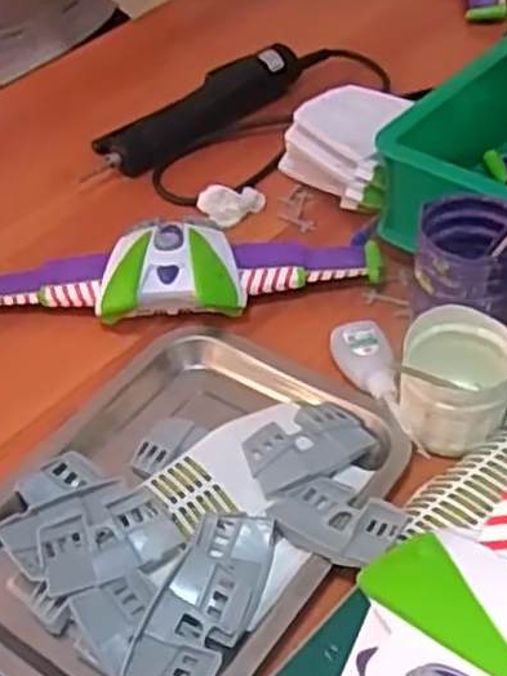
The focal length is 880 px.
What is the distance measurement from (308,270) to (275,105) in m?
0.253

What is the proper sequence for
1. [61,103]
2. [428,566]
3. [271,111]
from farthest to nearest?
[61,103], [271,111], [428,566]

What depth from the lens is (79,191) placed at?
729 millimetres

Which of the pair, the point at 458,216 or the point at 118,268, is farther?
the point at 118,268

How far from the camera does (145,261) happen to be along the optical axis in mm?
596

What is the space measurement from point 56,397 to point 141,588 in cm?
17.9

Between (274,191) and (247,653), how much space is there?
398mm

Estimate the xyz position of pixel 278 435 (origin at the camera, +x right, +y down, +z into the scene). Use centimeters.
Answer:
(1.4, 5.7, 51.0)

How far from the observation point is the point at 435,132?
62.5cm

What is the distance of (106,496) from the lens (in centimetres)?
48.4

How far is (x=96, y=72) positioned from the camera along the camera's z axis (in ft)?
3.050

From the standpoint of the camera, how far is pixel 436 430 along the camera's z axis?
19.54 inches

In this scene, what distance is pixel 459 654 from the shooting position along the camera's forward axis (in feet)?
0.768

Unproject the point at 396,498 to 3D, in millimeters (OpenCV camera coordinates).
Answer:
(79, 89, 483)

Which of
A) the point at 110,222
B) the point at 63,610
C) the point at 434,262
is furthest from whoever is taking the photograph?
the point at 110,222

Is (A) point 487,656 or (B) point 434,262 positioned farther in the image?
(B) point 434,262

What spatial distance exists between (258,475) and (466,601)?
0.859 ft

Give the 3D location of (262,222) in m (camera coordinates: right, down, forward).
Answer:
(0.007, -0.088, 0.686)

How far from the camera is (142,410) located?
0.546 meters

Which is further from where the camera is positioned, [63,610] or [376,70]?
[376,70]

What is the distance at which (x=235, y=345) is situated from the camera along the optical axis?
58.1 centimetres

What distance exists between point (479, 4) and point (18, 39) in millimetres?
521

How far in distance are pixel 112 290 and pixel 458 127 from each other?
276mm
